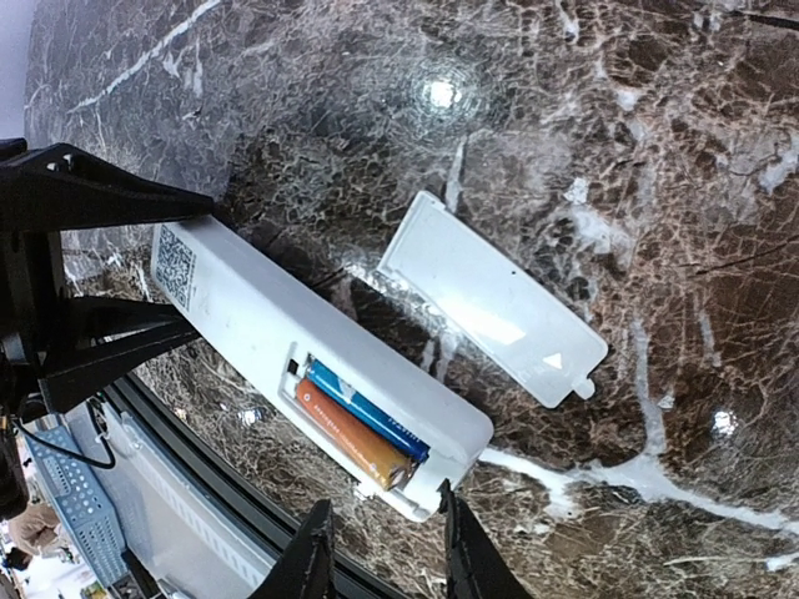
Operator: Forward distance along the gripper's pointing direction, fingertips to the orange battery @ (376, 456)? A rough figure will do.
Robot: 0.02 meters.
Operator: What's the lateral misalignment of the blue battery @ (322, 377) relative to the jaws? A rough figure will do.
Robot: 0.02 meters to the left.
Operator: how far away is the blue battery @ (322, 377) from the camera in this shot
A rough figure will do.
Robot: 0.12 meters.
